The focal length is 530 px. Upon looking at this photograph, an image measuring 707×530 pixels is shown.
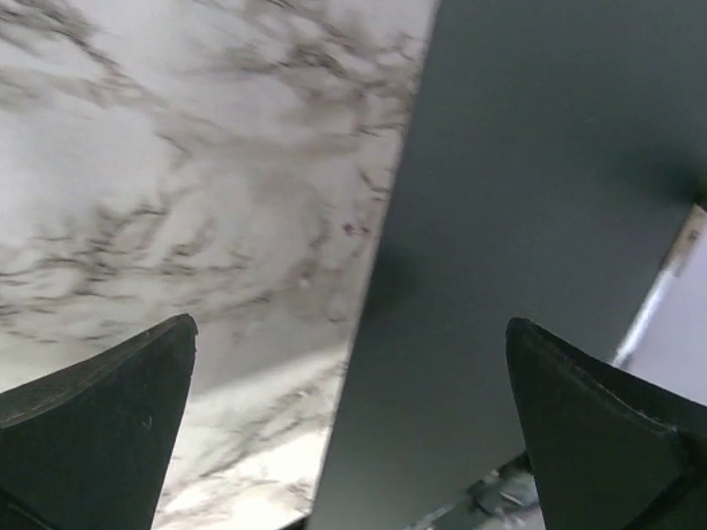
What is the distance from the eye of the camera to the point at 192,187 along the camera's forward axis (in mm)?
259

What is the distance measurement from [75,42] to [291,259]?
0.152m

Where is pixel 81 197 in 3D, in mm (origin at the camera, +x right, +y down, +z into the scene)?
(-115, -28, 226)

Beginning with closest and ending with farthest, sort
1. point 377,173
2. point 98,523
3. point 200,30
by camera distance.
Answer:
point 98,523 → point 200,30 → point 377,173

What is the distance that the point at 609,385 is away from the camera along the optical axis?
9.2 centimetres

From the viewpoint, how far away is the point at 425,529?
0.501 meters

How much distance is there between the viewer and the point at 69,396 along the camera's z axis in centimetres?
9.0

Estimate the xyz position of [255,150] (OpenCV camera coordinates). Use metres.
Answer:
(-0.051, -0.060, 0.277)

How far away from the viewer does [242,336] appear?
0.302 meters

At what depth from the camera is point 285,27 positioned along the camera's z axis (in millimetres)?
270

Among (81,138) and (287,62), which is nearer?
(81,138)

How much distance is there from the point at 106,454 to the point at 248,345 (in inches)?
8.07

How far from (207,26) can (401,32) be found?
5.09 inches

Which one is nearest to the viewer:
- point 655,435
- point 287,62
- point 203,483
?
point 655,435

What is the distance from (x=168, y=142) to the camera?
0.245 metres

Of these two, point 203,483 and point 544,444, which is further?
point 203,483

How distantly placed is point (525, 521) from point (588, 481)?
2.237 ft

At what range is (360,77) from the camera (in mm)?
310

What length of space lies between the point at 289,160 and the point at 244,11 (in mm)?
77

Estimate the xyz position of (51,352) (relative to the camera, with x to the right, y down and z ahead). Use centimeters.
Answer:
(-13.2, 3.8, 23.4)

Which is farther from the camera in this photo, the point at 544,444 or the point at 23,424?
the point at 544,444

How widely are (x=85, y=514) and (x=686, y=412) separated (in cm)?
10.2

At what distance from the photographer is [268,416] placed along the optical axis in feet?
1.088
